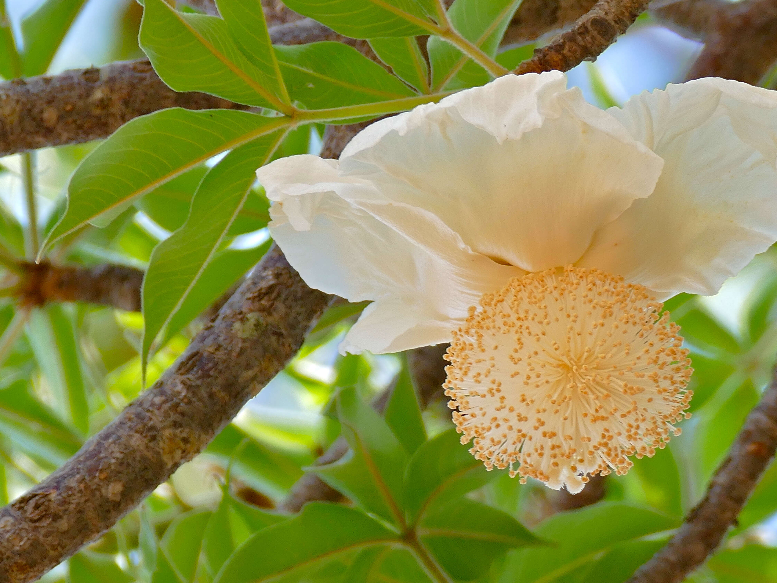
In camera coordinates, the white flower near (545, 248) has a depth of 13 inches.
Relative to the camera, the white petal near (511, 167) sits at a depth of 12 inches.
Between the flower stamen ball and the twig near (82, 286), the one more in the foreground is the flower stamen ball.
